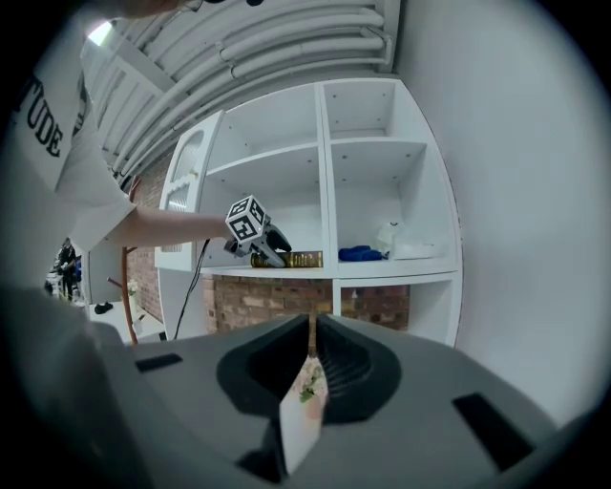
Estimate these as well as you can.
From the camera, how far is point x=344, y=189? 0.540 meters
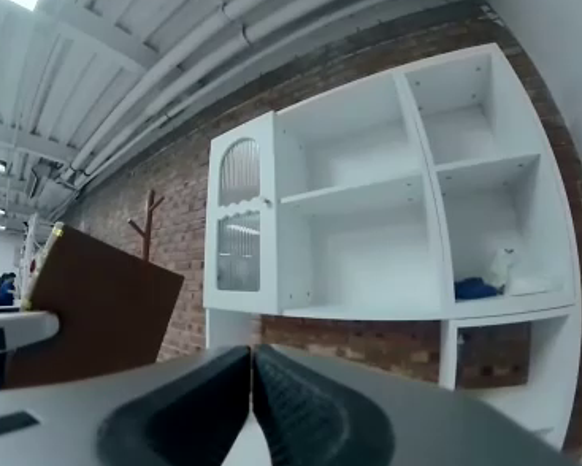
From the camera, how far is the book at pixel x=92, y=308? 0.187 meters
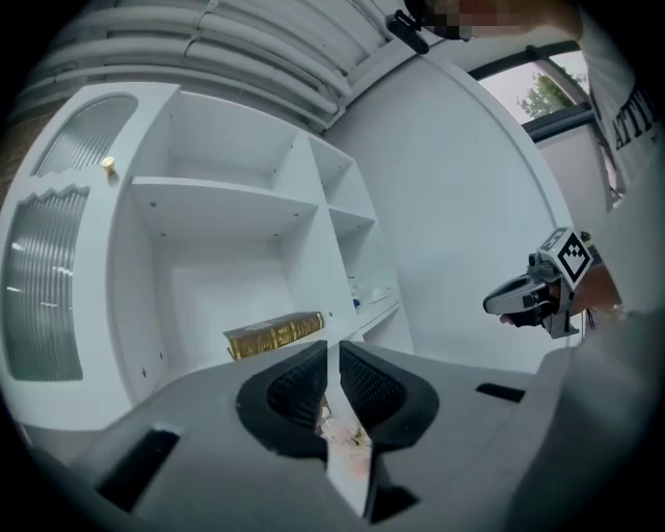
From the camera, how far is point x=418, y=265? 0.798 meters
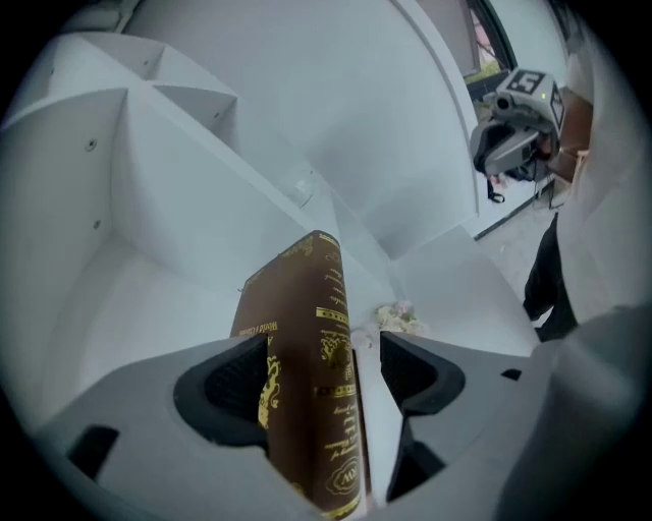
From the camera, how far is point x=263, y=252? 0.197 meters
